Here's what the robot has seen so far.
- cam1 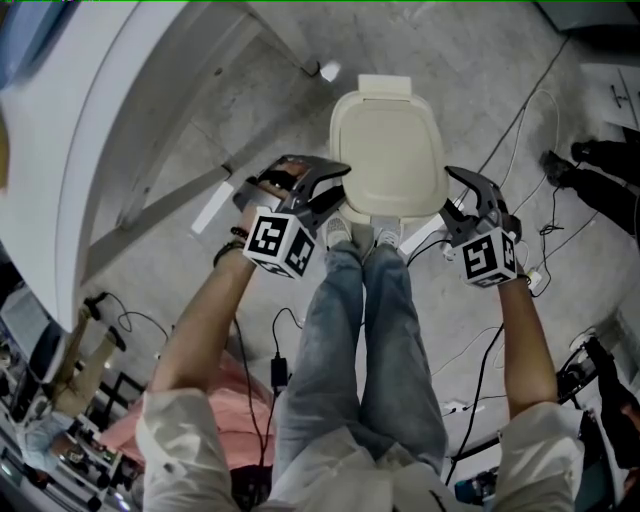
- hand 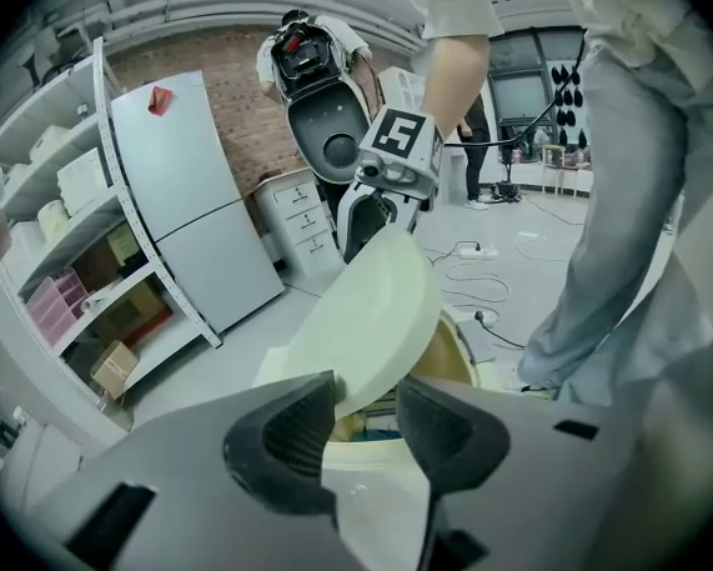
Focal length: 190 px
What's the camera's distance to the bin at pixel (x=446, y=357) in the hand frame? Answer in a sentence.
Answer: Measured from the camera, the bin at pixel (x=446, y=357) in the hand frame is 234 mm away.
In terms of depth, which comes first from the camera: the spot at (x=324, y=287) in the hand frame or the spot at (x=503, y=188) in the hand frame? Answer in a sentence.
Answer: Out of the spot at (x=324, y=287) in the hand frame and the spot at (x=503, y=188) in the hand frame, closest to the camera is the spot at (x=324, y=287) in the hand frame.
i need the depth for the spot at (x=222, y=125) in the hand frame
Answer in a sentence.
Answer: The range from the camera to the spot at (x=222, y=125) in the hand frame is 1060 mm.
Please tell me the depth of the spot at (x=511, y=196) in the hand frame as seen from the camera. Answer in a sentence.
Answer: The spot at (x=511, y=196) in the hand frame has a depth from the camera of 1742 mm.
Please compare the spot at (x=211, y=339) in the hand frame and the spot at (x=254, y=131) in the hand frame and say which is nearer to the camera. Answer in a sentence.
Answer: Between the spot at (x=211, y=339) in the hand frame and the spot at (x=254, y=131) in the hand frame, the one that comes first in depth is the spot at (x=211, y=339) in the hand frame.
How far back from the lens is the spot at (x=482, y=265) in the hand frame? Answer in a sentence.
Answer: The z-distance from the camera to the spot at (x=482, y=265) in the hand frame is 946 mm.
